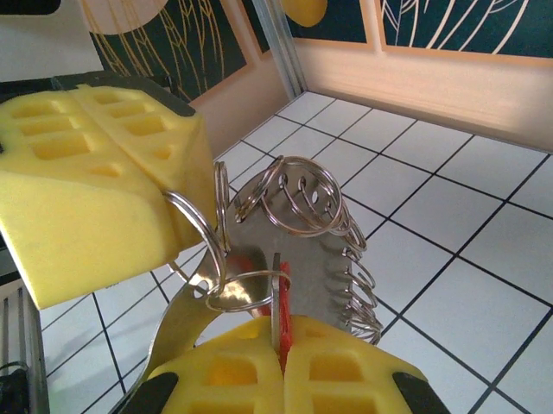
what's the real distance the red key near (285, 312) to point (262, 358)
Answer: Approximately 0.5 inches.
ok so the red key near (285, 312) and point (473, 207), which one is further away from the camera in this shot
Answer: Point (473, 207).
Check whether the distance from the camera to point (480, 319) is below 20 inches. True or false?
Answer: True.
How much greater is the camera distance to point (445, 51) than to point (104, 244)?
Answer: Approximately 16.8 inches.
camera distance: point (262, 358) less than point (434, 72)? True or false?
Answer: True.
What's the depth of point (124, 273) in this frame?
Answer: Approximately 2.6 inches.
need distance point (445, 51) to point (480, 319)
Answer: Approximately 14.8 inches.
How distant is point (124, 273) from point (434, 72)?
Answer: Approximately 22.9 inches.
